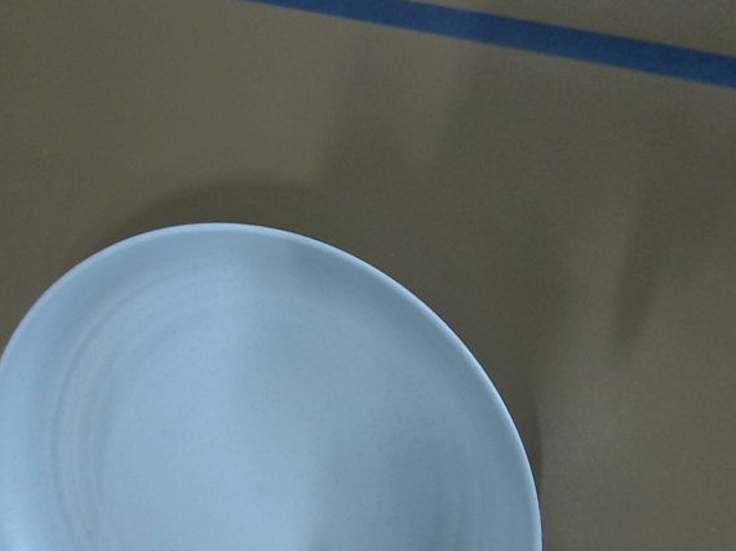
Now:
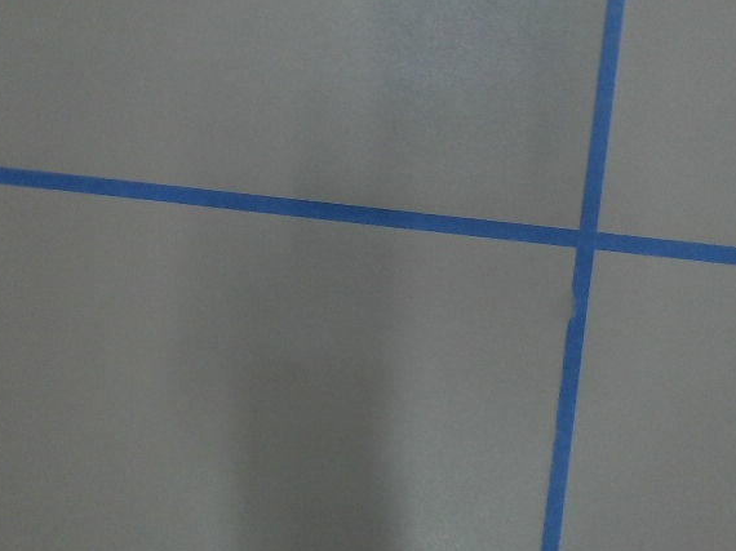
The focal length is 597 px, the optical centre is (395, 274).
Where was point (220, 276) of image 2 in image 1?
[357, 127]
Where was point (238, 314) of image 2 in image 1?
[379, 187]
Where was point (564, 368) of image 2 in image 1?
out of view
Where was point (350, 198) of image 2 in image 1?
[579, 12]
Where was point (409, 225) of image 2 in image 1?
[674, 66]
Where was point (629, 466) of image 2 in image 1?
out of view
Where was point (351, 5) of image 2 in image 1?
out of view
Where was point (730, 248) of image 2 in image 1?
out of view
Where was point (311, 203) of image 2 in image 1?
[513, 18]
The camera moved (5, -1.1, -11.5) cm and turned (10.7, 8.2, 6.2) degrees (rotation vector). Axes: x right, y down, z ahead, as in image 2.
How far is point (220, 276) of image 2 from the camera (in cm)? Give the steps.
Same point in image 1: (357, 127)
Lens distortion: small
Corrected for the turn = (357, 127) rotated by (-10.7, -8.2, -6.2) degrees = (262, 249)
Shift in x = 262 − 220 = 42 px
Pixels from centre = 262 − 395 = -133 px
Depth = (focal length × move right − pixels from centre × move ahead) ÷ shift = (597 × 5 − (-133) × (-11.5)) ÷ 42 = (2985 − 1529.5) ÷ 42 = 1455.5 ÷ 42 = 34.7 cm
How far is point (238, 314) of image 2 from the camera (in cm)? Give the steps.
Same point in image 1: (379, 187)
Lens distortion: small
Corrected for the turn = (379, 187) rotated by (-10.7, -8.2, -6.2) degrees = (290, 306)
Shift in x = 290 − 238 = 52 px
Pixels from centre = 290 − 395 = -105 px
Depth = (focal length × move right − pixels from centre × move ahead) ÷ shift = (597 × 5 − (-105) × (-11.5)) ÷ 52 = (2985 − 1207.5) ÷ 52 = 1777.5 ÷ 52 = 34.2 cm
